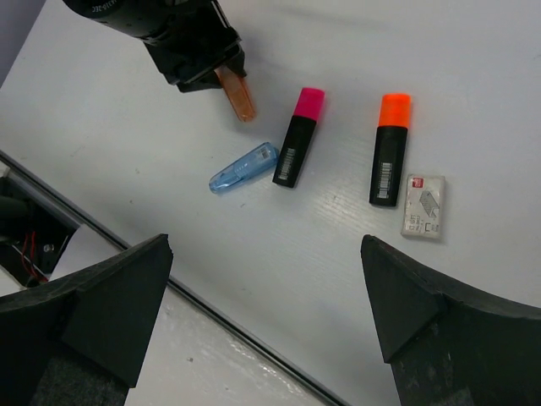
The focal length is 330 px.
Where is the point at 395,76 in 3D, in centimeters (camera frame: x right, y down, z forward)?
(11.6, -12.2, 32.5)

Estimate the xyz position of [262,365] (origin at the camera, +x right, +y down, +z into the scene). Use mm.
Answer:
(-15, 158, 315)

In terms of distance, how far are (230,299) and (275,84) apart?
24.0 cm

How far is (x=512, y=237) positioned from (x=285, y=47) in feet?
0.972

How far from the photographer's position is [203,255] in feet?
1.200

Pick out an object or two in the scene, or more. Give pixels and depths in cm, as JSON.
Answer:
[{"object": "white eraser", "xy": [422, 205], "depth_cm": 27.6}, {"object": "orange-tipped highlighter", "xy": [389, 149], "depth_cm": 29.9}]

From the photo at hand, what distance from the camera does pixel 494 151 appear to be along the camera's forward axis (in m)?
0.280

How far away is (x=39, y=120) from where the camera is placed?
1.728 feet

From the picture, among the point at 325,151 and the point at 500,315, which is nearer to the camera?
the point at 500,315

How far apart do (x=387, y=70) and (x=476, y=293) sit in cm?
29.5

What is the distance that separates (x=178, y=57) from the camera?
0.979ft

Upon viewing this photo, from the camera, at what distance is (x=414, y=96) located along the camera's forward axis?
314mm

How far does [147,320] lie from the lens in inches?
4.87

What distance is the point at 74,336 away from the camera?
0.265 feet

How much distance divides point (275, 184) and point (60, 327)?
0.925 ft

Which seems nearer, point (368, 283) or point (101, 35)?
point (368, 283)

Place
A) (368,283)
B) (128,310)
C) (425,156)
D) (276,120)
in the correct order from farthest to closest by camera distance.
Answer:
1. (276,120)
2. (425,156)
3. (368,283)
4. (128,310)

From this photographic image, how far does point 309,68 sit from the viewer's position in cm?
36.2
